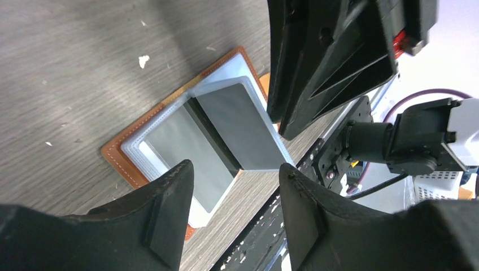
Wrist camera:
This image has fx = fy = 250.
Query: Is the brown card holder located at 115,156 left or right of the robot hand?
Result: left
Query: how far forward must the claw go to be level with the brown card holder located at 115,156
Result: 1.5 cm
